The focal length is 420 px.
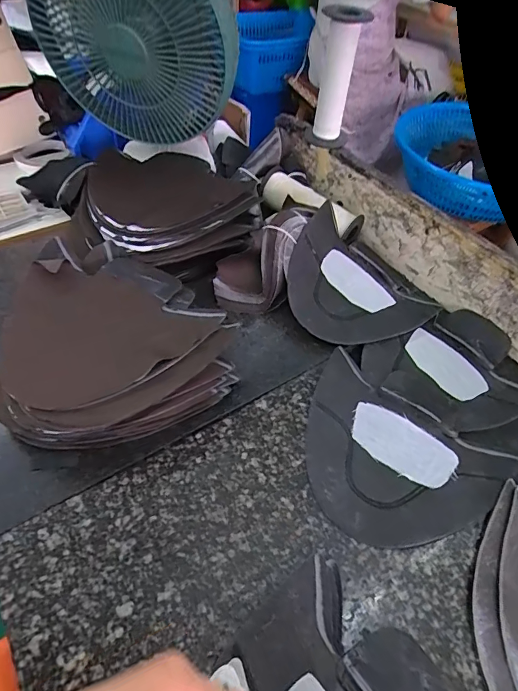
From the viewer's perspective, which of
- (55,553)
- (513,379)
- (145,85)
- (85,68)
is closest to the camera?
(55,553)

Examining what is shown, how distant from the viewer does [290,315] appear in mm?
477

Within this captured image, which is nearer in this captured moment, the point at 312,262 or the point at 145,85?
the point at 312,262

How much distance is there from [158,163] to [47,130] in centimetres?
29.6

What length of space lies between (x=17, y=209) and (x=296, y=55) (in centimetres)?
172.7

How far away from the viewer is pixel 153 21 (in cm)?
51.7

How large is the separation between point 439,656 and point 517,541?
0.106m

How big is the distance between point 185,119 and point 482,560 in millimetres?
619

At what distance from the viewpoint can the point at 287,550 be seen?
0.316 meters

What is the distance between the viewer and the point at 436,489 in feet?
1.153

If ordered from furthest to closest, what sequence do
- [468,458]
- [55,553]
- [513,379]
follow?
[513,379]
[468,458]
[55,553]

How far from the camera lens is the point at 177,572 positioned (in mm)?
301

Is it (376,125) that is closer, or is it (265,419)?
(265,419)

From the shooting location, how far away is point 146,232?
0.455m

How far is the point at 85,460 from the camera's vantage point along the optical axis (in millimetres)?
358

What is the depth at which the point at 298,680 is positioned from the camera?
0.251 m

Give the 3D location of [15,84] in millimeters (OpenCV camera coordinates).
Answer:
(-382, -408, 679)

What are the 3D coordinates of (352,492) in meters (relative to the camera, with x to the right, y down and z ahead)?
(0.077, 0.121, 0.345)

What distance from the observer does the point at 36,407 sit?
333 millimetres

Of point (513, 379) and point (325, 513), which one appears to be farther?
point (513, 379)

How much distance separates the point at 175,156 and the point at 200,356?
1.165 feet

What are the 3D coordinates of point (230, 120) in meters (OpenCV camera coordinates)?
(-0.046, -0.366, 0.700)

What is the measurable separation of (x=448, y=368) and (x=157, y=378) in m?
0.311
